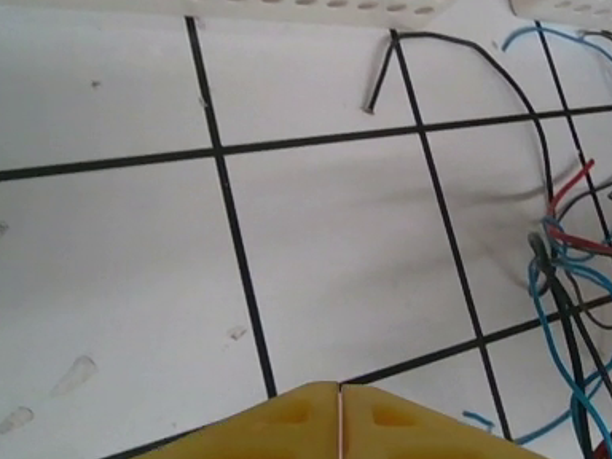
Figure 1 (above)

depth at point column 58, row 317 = 21.4cm
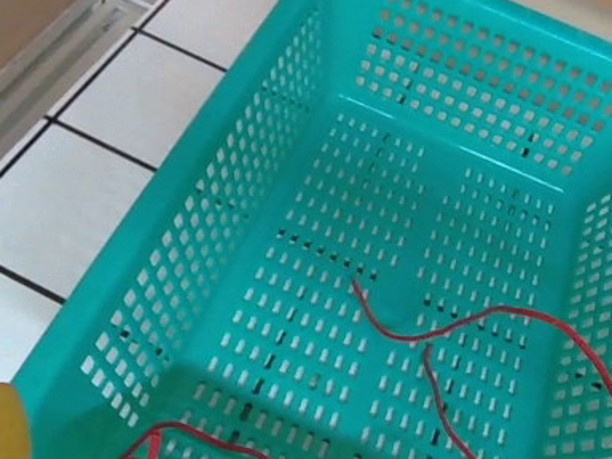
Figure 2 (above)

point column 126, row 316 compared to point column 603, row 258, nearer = Point column 126, row 316
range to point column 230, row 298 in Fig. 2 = 36.6cm
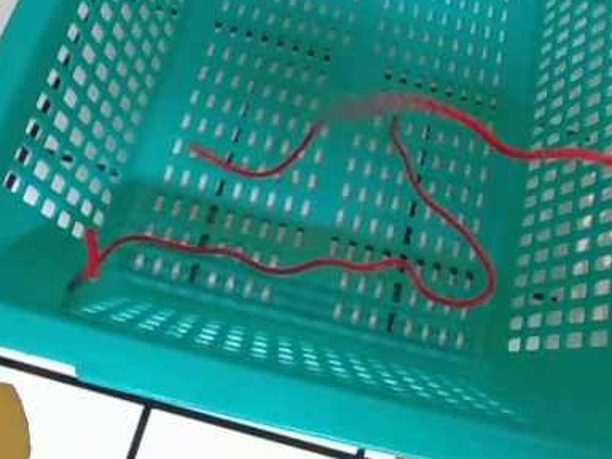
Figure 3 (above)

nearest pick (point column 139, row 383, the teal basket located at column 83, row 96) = Point column 139, row 383
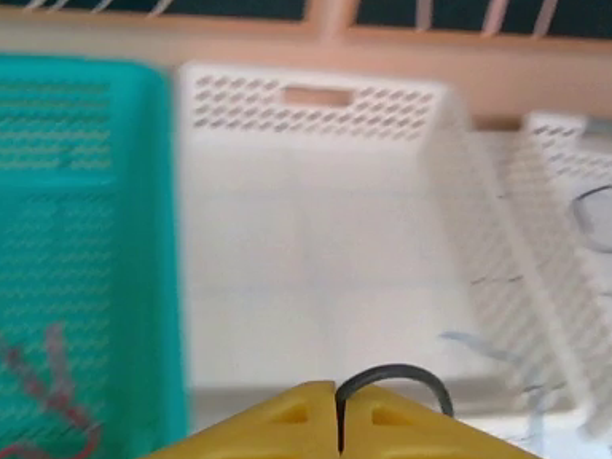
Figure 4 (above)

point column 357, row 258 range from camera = 53.1cm
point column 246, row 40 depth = 56.2cm
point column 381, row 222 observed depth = 56.2cm
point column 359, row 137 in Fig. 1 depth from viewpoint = 27.7cm
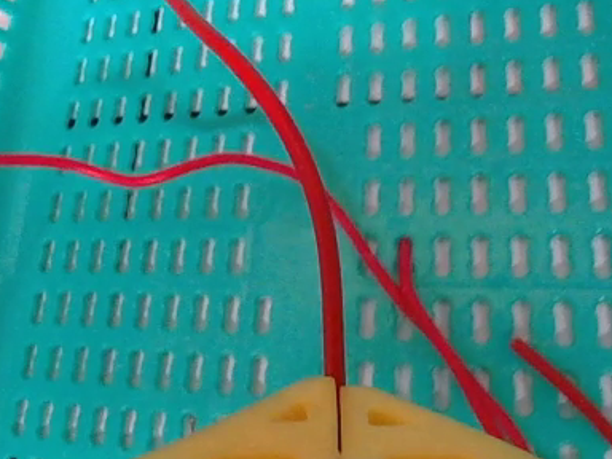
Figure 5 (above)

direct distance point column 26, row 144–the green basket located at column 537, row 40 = 15.8cm
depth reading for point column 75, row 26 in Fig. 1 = 23.6cm
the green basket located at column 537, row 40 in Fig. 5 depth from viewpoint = 15.4cm
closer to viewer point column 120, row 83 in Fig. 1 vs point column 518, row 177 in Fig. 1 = Point column 120, row 83 in Fig. 1
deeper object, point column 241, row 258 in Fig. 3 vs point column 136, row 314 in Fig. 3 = Point column 241, row 258 in Fig. 3
